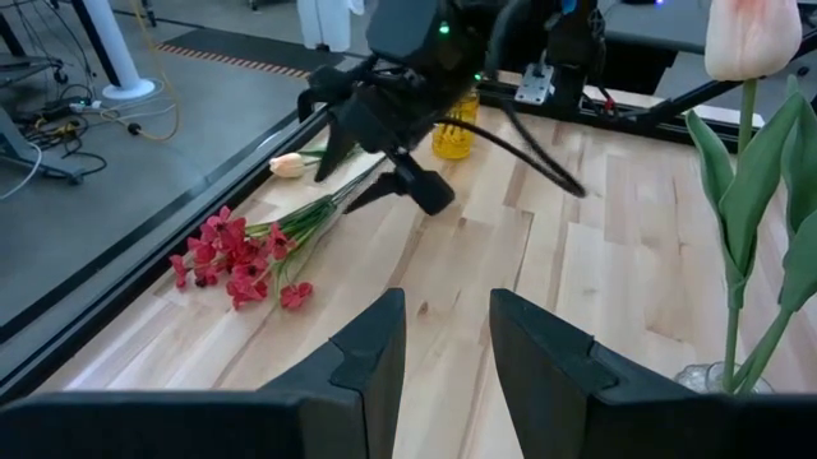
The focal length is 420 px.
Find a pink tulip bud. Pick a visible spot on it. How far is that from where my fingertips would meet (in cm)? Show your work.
Where the fingertips would meet: at (450, 305), depth ≈ 11.0 cm
Pink tulip bud: at (287, 166), depth ≈ 55.7 cm
Forward = object depth - fingertip depth = 55.7 - 11.0 = 44.7 cm
Right of the fingertips ≈ -17.8 cm
Down from the fingertips ≈ -11.0 cm
Straight-line distance = sqrt(forward^2 + right^2 + down^2) = sqrt(44.7^2 + (-17.8)^2 + (-11.0)^2) = 49.4 cm
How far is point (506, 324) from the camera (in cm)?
9.1
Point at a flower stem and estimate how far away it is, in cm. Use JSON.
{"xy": [749, 84], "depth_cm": 19.1}
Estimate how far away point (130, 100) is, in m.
2.548
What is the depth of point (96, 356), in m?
0.369
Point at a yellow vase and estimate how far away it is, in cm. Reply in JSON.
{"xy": [452, 144], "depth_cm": 61.0}
